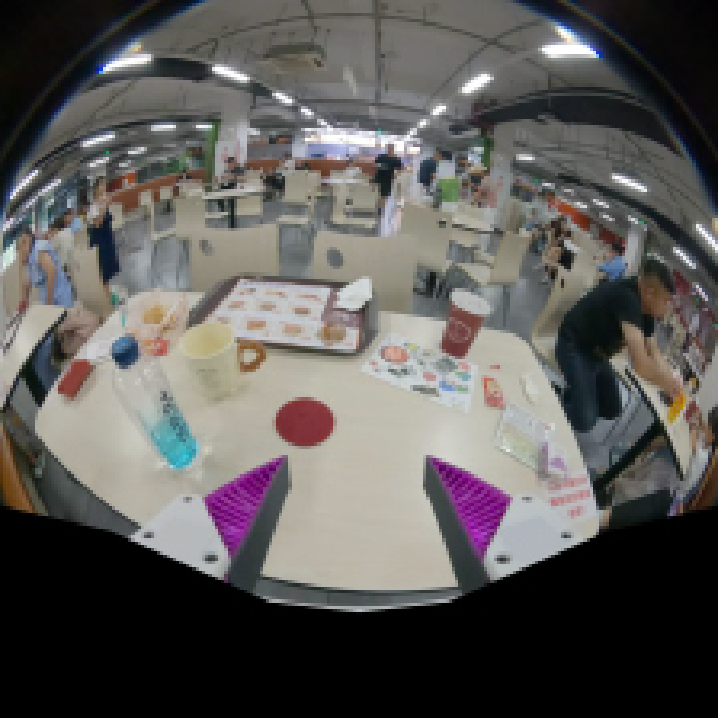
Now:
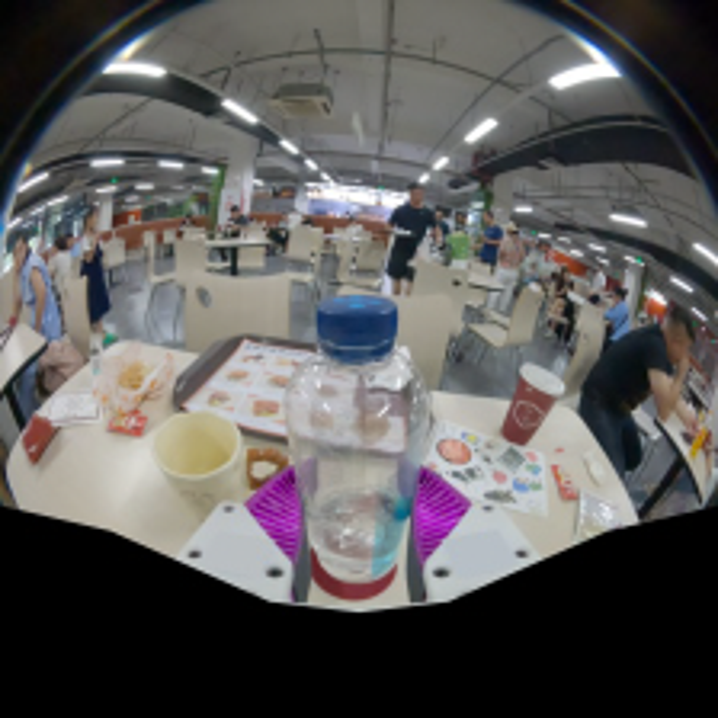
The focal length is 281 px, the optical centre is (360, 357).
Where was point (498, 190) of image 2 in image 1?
[498, 138]
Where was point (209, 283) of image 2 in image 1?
[209, 236]
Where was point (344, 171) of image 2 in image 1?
[341, 116]
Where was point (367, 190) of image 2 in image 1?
[365, 133]
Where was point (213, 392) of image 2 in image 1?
[217, 317]
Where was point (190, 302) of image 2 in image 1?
[193, 252]
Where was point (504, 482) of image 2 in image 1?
[433, 381]
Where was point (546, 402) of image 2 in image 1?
[472, 321]
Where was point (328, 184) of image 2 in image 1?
[325, 129]
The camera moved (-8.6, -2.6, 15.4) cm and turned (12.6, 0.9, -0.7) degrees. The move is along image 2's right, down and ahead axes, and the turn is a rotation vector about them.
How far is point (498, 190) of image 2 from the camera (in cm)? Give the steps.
In image 1: (498, 138)
Lens distortion: too large to triangulate
Estimated depth ≈ 482.4 cm
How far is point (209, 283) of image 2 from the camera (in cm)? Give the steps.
In image 1: (209, 236)
Lens distortion: too large to triangulate
Estimated depth ≈ 71.2 cm
